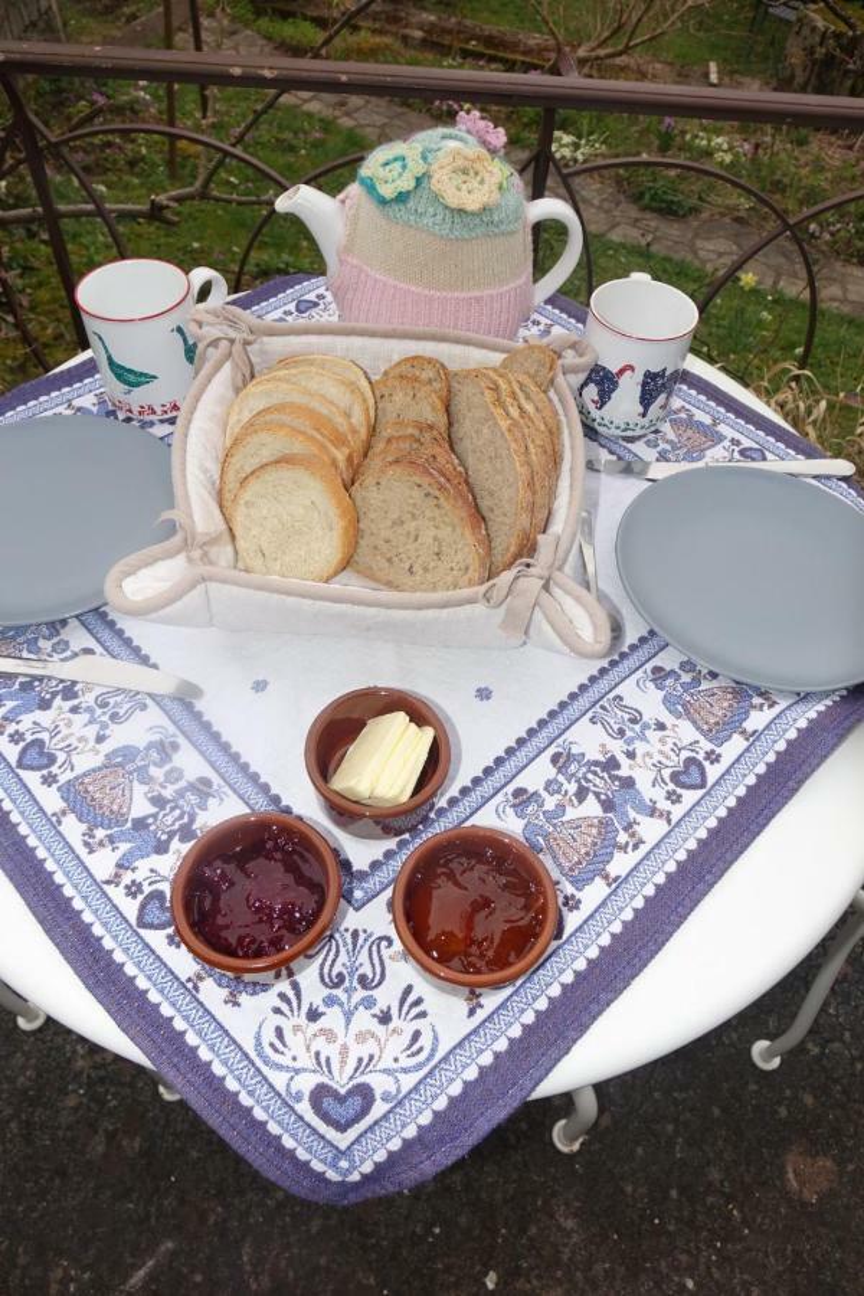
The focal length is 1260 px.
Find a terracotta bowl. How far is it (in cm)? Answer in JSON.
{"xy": [241, 838], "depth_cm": 66.4}
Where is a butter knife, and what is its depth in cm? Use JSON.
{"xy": [766, 465], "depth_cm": 89.1}
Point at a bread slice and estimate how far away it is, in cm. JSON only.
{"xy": [493, 462], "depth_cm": 77.9}
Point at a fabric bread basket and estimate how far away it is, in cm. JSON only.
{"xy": [347, 599], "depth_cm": 71.0}
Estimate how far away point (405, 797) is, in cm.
67.8
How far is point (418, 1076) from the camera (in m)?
0.635
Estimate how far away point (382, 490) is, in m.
0.759
